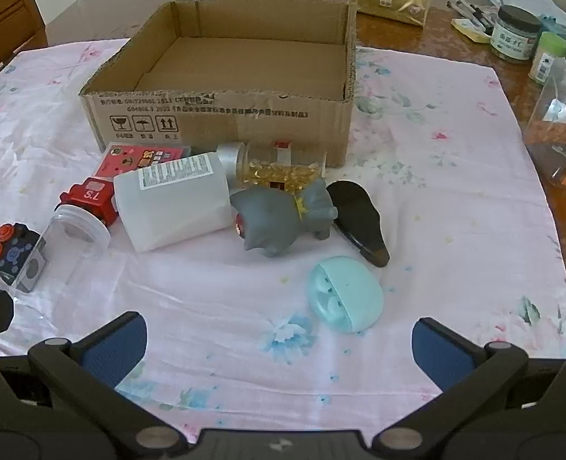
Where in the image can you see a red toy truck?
(87, 198)

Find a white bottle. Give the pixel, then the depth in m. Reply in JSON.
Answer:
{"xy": [173, 203], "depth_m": 0.291}

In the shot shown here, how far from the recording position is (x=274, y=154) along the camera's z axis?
0.335 meters

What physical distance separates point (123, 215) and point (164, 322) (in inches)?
3.30

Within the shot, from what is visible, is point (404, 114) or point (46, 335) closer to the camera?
point (46, 335)

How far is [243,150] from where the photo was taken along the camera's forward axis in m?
0.344

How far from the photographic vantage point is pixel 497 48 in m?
0.540

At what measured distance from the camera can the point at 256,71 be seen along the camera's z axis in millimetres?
469

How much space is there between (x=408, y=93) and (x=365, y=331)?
1.025ft

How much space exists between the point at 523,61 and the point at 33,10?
0.899 metres

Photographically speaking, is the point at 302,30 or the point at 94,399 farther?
the point at 302,30

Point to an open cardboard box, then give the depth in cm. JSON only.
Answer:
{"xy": [217, 120], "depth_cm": 34.9}

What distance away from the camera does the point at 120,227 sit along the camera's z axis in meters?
0.339

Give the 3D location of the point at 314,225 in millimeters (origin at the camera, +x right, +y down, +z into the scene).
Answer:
(24, -4, 312)

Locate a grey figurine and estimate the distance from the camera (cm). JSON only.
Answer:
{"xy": [284, 220], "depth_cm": 30.1}

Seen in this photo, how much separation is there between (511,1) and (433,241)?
1.144 meters

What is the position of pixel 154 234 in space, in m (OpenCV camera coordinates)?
(-0.098, 0.004, 0.307)

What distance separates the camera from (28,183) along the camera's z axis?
14.60 inches

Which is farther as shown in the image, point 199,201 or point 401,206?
point 401,206

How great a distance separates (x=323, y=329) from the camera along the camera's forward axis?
28.7cm

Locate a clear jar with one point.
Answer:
(73, 242)

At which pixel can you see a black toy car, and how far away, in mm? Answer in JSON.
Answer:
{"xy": [15, 256], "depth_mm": 289}

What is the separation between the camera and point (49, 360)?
0.076 meters
